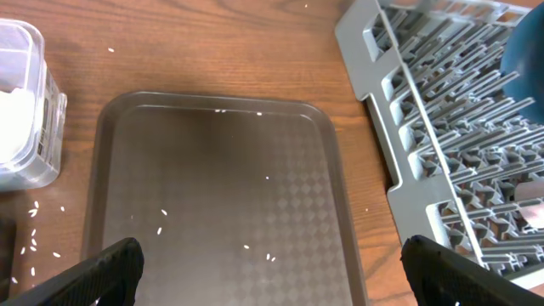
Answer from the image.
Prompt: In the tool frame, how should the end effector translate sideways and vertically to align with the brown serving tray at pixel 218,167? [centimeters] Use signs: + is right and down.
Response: (-6.9, 9.3)

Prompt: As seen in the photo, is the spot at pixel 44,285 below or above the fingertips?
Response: below

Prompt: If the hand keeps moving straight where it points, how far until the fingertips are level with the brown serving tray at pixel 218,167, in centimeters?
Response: 22.8

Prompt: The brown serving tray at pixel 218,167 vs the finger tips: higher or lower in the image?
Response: higher

